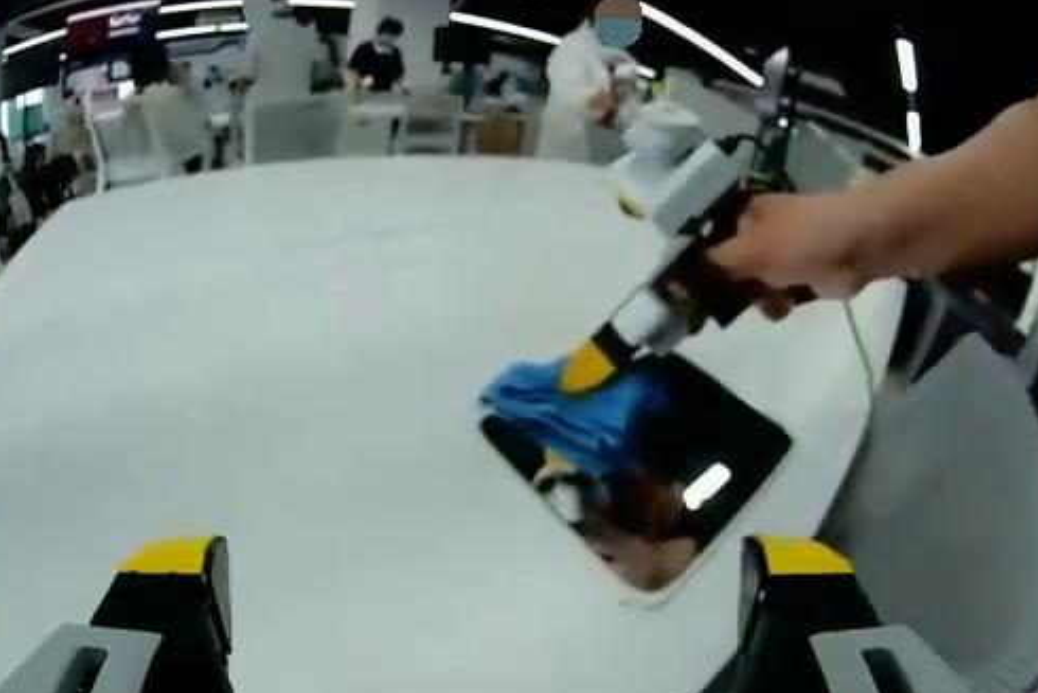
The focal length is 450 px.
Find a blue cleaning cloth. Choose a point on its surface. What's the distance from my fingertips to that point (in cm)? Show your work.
Where the fingertips would meet: at (461, 512), depth ≈ 12.4 cm
Blue cleaning cloth: at (587, 427), depth ≈ 28.7 cm
Forward = object depth − fingertip depth = 28.7 − 12.4 = 16.3 cm
Right of the fingertips ≈ 8.0 cm
Down from the fingertips ≈ 0.8 cm
Distance = √(forward² + right² + down²) = √(16.3² + 8.0² + 0.8²) = 18.2 cm
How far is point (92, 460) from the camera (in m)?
0.22
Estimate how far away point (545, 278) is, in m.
0.54
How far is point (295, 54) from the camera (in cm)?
196.4
